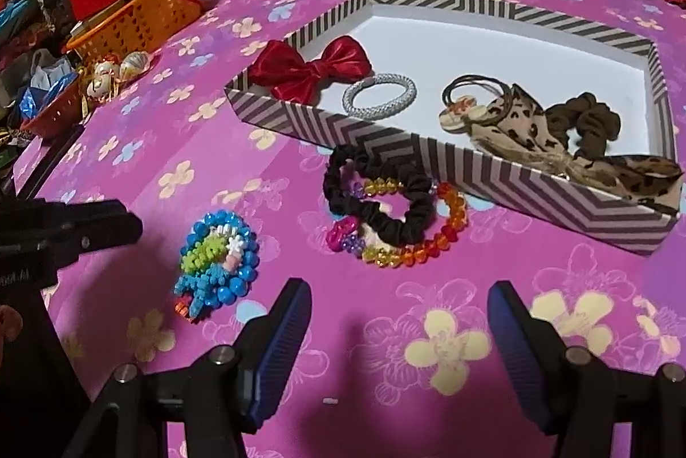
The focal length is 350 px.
Q1. A shout from the camera bounces off each object. Which of the red bow at (280, 68) or the black scrunchie at (397, 233) sends its echo back quicker?
A1. The black scrunchie

Q2. Assuming they are the same real size, which would fill more of this camera's frame, the red bow at (280, 68) or the black scrunchie at (397, 233)?
A2. The black scrunchie

Q3. Suppose the black scrunchie at (397, 233) and the brown scrunchie at (597, 125) swapped spots. In the image, which side of the brown scrunchie at (597, 125) would the black scrunchie at (397, 233) then be on: right or left?
A3. Right

Q4. A cursor meant for the black scrunchie at (397, 233) was placed on the brown scrunchie at (597, 125) by mistake. Which direction, as seen in this photo, corrects it: left or right?
A4. Left

